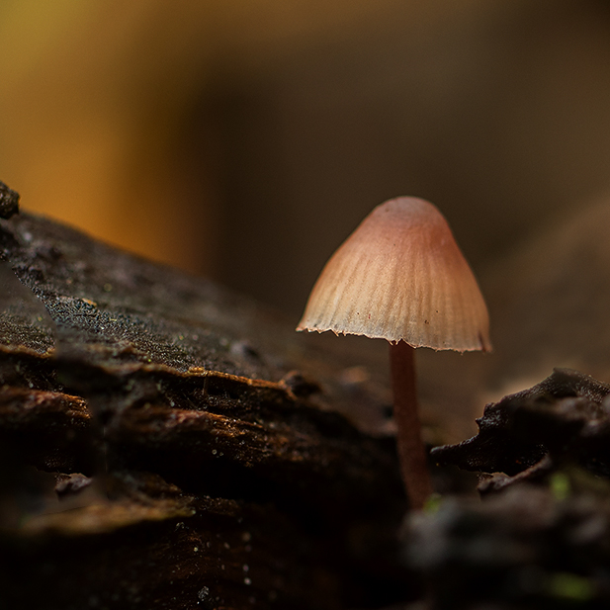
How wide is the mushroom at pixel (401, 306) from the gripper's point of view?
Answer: 0.018 m
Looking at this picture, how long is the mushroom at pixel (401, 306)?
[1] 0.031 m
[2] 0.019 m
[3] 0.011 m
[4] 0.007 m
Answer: 1
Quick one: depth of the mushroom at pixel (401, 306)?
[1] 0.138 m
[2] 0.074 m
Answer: 2
